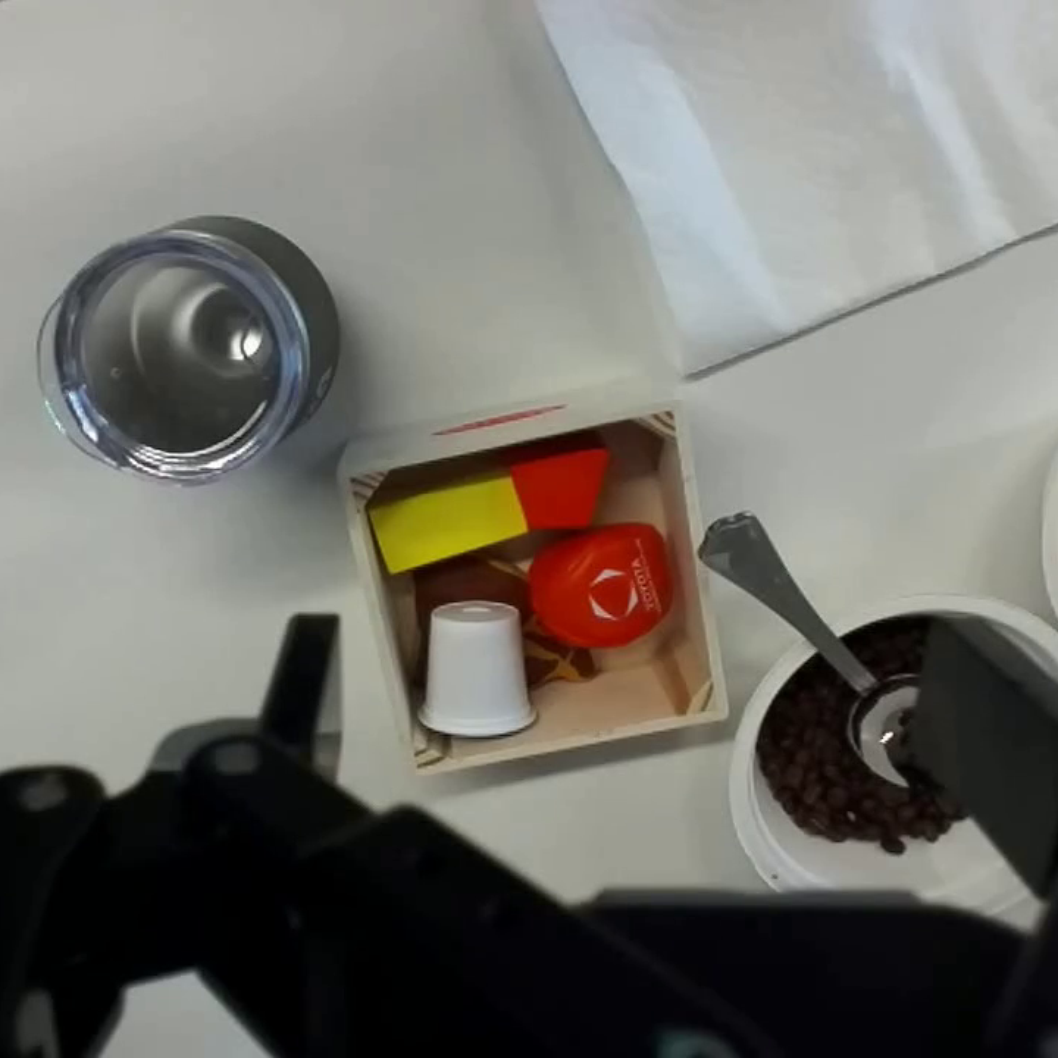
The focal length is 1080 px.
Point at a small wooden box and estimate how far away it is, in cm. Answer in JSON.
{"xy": [654, 692], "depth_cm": 44.7}
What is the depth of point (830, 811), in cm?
47.8
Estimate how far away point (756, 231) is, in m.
0.425
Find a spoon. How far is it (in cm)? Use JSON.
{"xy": [739, 553], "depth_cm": 37.7}
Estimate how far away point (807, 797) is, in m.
0.476
